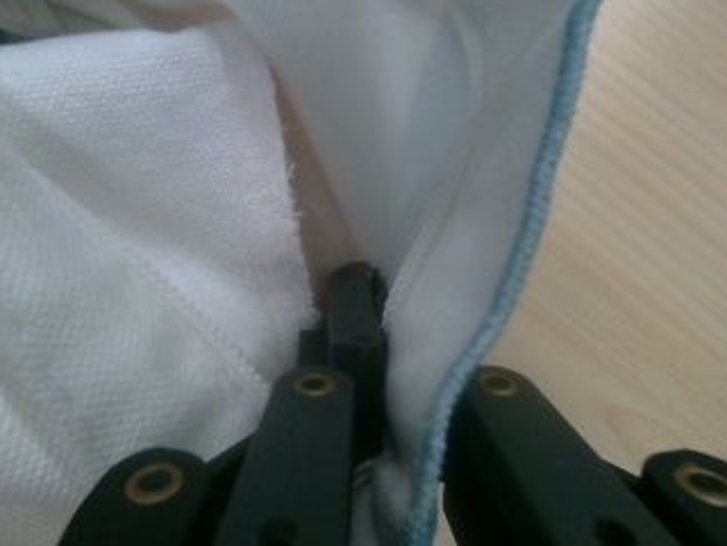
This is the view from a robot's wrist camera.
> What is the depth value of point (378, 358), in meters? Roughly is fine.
0.08
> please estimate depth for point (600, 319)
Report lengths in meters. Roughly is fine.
0.14
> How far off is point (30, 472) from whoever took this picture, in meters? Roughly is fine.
0.07
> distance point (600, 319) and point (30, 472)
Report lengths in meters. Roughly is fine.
0.14
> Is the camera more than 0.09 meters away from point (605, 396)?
Yes
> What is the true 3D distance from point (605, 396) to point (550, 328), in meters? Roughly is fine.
0.02
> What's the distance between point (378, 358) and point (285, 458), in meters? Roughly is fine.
0.03
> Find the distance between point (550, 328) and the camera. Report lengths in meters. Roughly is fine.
0.14
